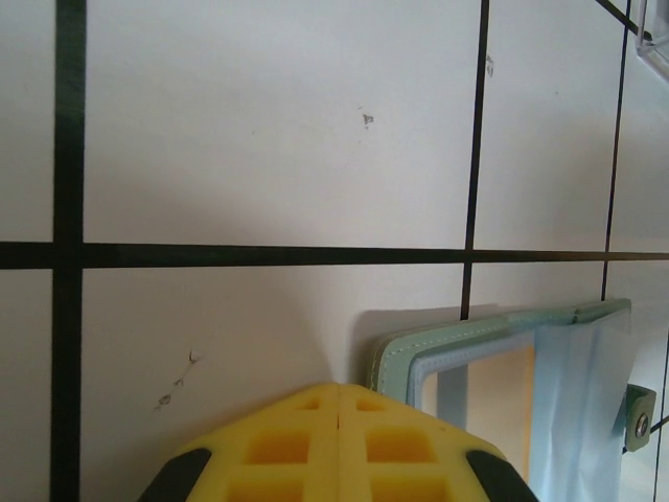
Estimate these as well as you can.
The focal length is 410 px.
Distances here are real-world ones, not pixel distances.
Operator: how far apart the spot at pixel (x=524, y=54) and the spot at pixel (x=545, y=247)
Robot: 65mm
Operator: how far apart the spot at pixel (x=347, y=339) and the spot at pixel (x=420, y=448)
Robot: 32mm
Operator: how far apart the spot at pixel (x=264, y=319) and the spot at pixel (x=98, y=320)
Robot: 30mm
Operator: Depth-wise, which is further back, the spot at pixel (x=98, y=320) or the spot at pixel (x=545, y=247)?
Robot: The spot at pixel (x=545, y=247)
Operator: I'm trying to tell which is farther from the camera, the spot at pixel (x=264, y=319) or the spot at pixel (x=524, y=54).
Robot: The spot at pixel (x=524, y=54)
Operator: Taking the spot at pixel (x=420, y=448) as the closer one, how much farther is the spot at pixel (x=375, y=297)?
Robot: 31mm
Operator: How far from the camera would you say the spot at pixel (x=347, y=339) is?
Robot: 97mm
